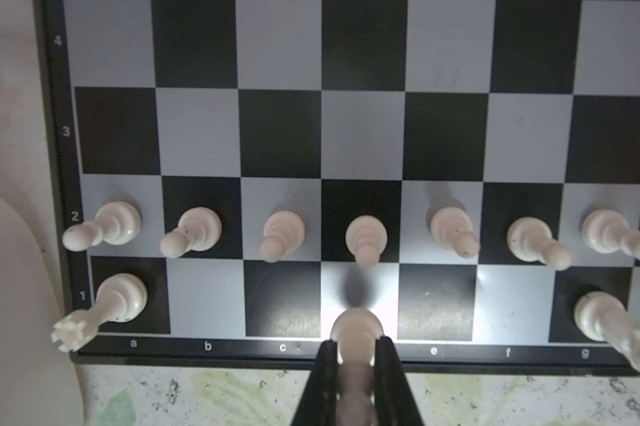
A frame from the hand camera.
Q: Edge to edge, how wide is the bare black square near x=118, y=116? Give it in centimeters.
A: 3.1 cm
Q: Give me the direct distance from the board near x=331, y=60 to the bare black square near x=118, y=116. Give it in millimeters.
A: 85 mm
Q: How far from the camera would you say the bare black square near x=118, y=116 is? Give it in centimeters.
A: 12.5 cm
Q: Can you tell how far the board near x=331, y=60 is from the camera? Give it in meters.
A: 0.121 m
